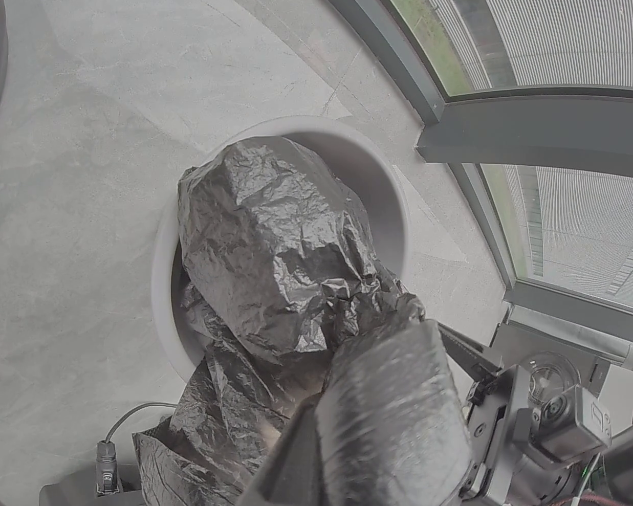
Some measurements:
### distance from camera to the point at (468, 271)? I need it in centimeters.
96.9 cm

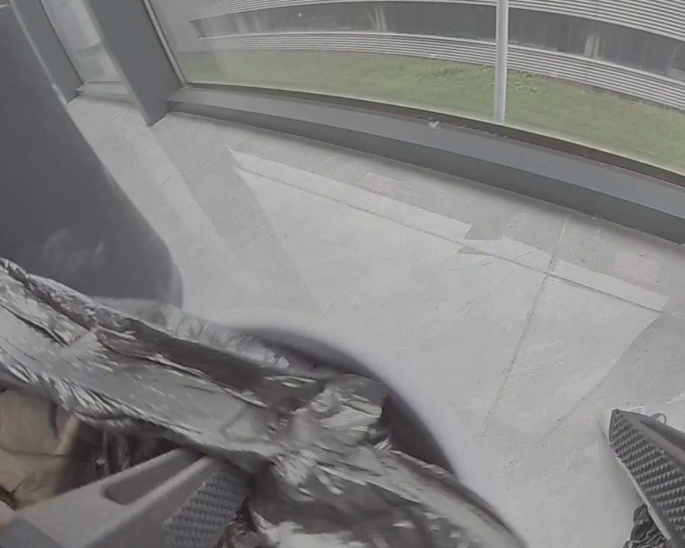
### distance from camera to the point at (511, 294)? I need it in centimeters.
37.6 cm

